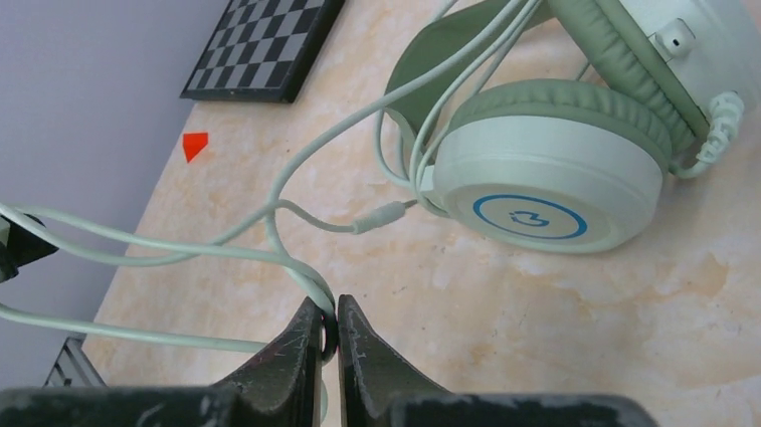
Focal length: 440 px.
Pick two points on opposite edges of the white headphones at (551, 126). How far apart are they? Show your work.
Actual span ≈ 19.0 cm
Endpoints: (399, 126), (738, 126)
Span in the image = 738 − 399 = 339 px
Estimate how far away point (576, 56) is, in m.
0.278
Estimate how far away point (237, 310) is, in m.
0.419
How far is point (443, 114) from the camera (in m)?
0.338
